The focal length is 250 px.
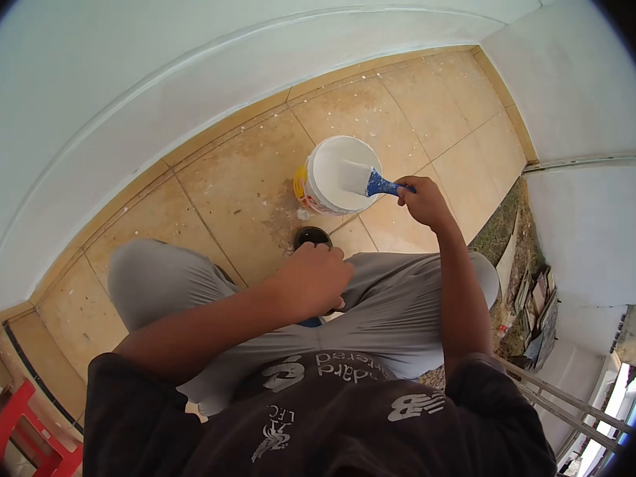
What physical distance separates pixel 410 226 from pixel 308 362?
66.1 centimetres

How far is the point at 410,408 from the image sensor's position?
18.5cm

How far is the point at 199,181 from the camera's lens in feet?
2.03

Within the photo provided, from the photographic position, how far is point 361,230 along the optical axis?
768 millimetres

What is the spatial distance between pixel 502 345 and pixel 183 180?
2049mm

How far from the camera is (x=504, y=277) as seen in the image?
1174 millimetres

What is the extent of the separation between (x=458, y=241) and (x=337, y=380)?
270mm

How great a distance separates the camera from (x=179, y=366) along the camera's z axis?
8.62 inches

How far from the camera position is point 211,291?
1.005ft

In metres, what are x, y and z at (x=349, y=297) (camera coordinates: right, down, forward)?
(0.070, 0.130, 0.533)

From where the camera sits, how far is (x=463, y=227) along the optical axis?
0.92 meters

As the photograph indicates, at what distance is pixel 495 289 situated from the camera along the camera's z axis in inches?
15.06

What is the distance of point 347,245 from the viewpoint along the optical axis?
752mm

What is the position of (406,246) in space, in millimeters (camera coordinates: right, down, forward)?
(314, 27, 826)

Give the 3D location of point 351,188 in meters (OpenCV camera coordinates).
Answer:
(0.073, -0.109, 0.522)

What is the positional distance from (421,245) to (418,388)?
0.69 metres
